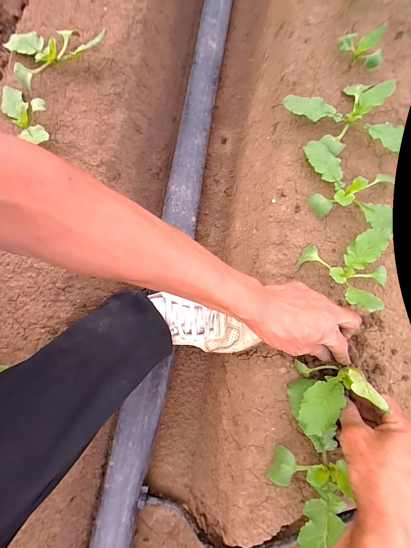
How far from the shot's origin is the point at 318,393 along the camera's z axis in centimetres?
28.1

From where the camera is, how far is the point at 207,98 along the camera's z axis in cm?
53.9

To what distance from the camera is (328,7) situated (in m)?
0.445

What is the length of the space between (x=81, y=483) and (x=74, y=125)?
0.565 metres

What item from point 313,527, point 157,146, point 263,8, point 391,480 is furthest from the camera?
point 263,8

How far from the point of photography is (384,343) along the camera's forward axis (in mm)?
328

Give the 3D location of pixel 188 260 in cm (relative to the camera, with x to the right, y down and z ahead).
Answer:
(-1.4, -1.1, 21.0)

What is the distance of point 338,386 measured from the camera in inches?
11.44

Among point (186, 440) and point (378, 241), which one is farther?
point (186, 440)

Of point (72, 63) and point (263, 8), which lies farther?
point (263, 8)

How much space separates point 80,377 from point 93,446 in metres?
0.257

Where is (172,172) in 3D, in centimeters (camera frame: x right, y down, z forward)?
(-6.8, -20.8, 50.9)

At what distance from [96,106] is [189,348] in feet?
1.468

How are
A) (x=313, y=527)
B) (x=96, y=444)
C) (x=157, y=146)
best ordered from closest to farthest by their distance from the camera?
1. (x=313, y=527)
2. (x=96, y=444)
3. (x=157, y=146)

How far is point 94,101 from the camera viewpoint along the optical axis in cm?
41.0

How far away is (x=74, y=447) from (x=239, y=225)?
1.278ft

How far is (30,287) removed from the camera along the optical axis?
34.5 centimetres

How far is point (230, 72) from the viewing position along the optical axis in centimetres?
59.4

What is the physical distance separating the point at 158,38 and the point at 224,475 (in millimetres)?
768

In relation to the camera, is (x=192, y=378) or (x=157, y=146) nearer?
(x=192, y=378)

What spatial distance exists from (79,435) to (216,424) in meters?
0.259

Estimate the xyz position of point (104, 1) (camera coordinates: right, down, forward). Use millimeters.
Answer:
(-183, -495, 449)

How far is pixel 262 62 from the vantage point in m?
0.522
